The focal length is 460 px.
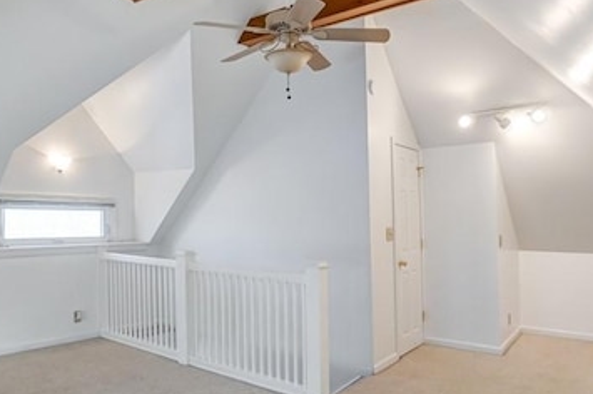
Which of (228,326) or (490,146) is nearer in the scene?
(228,326)

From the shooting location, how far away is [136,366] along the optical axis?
164 inches

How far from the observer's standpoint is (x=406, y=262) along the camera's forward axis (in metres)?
4.68

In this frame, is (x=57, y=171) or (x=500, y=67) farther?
(x=57, y=171)

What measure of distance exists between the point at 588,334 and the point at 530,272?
832mm

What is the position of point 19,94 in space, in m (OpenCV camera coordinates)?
(-2.15, -0.79, 3.40)

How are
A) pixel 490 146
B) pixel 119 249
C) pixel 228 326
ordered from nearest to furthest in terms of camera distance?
pixel 228 326
pixel 490 146
pixel 119 249

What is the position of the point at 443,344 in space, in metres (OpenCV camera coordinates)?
(1.53, 1.56, 4.92)

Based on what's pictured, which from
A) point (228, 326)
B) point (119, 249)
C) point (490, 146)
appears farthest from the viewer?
point (119, 249)

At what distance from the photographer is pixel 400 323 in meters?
4.53

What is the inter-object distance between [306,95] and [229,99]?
0.82 metres

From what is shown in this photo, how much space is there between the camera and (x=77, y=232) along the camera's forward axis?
5.45 meters

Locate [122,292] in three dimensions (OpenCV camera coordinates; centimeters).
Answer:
(-199, 110, 509)

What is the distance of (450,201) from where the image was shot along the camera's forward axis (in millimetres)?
4956

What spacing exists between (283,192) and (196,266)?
1185 mm

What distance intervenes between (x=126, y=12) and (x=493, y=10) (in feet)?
8.54

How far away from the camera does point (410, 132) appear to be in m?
4.92

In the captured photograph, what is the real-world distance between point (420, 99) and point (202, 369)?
332cm

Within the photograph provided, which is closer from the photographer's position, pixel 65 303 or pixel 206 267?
pixel 206 267

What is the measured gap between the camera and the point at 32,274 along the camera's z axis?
4743 mm

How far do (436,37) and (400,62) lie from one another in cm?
44

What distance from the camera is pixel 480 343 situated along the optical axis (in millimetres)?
4745

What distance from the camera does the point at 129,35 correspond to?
363 centimetres
